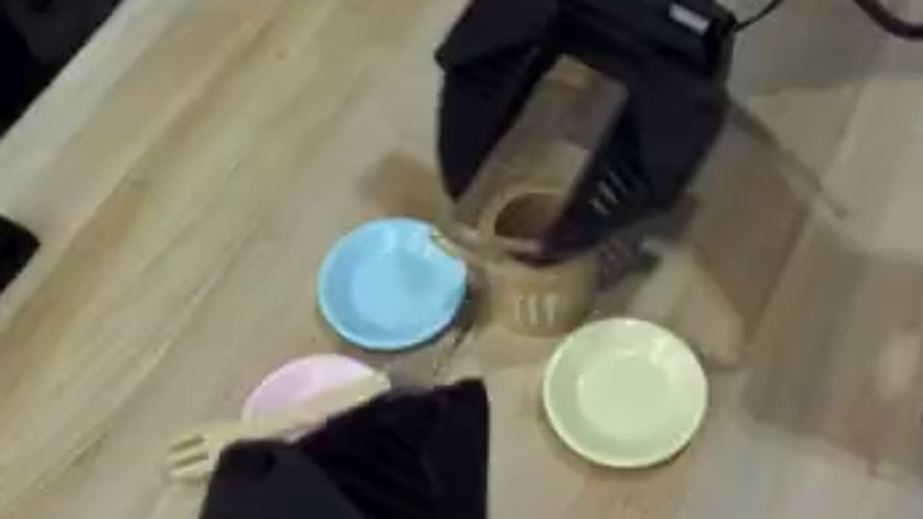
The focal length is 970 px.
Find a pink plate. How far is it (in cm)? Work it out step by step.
Location: (317, 373)
Endpoints: (245, 403), (354, 359)
Size in the image = sqrt((354 - 245)^2 + (403 - 359)^2) = 118 px
Real size: about 5.9 cm
Depth = focal length * real size / size in the image = 970 * 5.9 / 118 = 48.5 cm
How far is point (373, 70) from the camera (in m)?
0.594
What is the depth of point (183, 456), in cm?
48.7
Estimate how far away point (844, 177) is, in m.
0.540
